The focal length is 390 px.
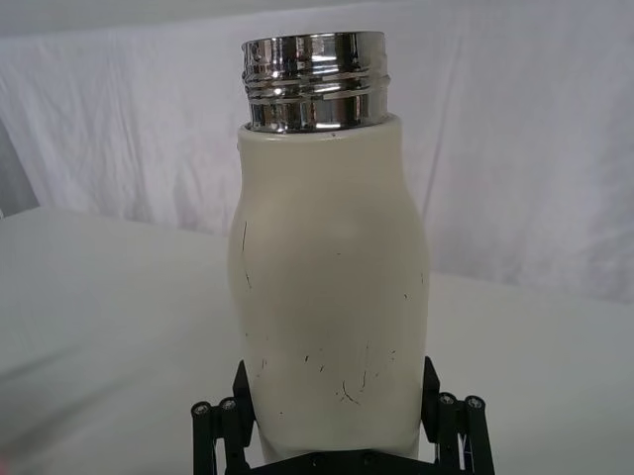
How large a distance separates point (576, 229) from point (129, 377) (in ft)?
1.628

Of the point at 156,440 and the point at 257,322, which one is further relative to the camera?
the point at 156,440

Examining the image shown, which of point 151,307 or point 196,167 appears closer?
point 151,307

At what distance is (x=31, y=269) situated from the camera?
1.720 ft

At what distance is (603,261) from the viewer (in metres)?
0.454

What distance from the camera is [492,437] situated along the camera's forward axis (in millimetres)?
269

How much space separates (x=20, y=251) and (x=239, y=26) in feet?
1.506

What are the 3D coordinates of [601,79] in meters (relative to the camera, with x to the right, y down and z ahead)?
(0.284, -0.166, 0.390)

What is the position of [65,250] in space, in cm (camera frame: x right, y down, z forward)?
(-37.8, 1.1, 57.4)

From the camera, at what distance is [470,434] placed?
137 mm

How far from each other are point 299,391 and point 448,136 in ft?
1.362

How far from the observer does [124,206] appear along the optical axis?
0.748 meters

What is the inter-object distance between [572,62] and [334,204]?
1.385 ft

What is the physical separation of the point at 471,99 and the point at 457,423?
397 mm

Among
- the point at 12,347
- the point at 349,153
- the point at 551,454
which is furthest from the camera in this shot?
the point at 12,347

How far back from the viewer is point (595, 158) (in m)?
0.418

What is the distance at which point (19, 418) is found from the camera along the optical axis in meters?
0.298

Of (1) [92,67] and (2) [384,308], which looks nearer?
(2) [384,308]

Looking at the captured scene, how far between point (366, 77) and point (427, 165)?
0.407m

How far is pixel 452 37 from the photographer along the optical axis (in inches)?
16.77

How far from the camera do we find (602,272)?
1.506 feet

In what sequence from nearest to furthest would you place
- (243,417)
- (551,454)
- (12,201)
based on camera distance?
(243,417) < (551,454) < (12,201)

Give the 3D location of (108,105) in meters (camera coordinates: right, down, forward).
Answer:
(-0.365, -0.239, 0.666)
